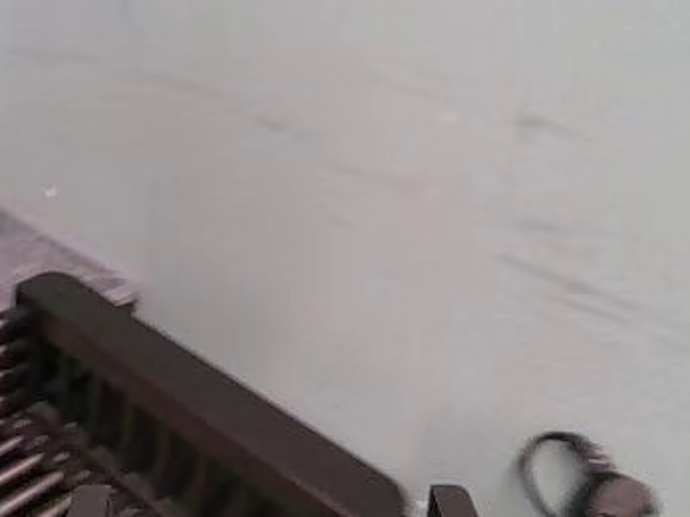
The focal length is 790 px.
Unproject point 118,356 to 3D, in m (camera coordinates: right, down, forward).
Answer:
(-0.101, 0.044, 0.340)

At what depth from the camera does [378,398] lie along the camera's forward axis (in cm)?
40.8

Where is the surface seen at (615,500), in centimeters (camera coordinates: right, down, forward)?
(11.0, 9.9, 33.4)

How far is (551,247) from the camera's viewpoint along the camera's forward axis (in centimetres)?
34.0

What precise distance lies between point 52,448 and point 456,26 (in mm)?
276

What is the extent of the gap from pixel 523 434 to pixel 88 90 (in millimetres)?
308

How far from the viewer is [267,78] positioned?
388mm

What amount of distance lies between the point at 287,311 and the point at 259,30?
146 mm

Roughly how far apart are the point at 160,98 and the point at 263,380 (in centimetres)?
17.0

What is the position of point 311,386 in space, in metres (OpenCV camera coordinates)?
(-0.019, 0.070, 0.429)

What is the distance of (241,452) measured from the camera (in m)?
0.311

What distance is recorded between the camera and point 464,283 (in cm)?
36.4

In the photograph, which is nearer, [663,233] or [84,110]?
[663,233]

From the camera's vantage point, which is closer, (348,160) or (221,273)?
(348,160)

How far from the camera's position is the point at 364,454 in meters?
0.424

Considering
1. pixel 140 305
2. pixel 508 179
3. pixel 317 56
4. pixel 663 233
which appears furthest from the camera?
pixel 140 305

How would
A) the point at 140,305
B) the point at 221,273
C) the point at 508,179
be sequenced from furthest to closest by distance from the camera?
the point at 140,305
the point at 221,273
the point at 508,179

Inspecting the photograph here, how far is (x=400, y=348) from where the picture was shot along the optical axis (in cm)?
39.3

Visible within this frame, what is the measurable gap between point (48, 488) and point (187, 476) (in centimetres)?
7.3

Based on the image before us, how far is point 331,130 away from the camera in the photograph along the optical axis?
0.378m

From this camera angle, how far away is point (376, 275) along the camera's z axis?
387 mm

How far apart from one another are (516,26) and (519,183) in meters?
0.063

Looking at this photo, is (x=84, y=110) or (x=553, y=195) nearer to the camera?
(x=553, y=195)
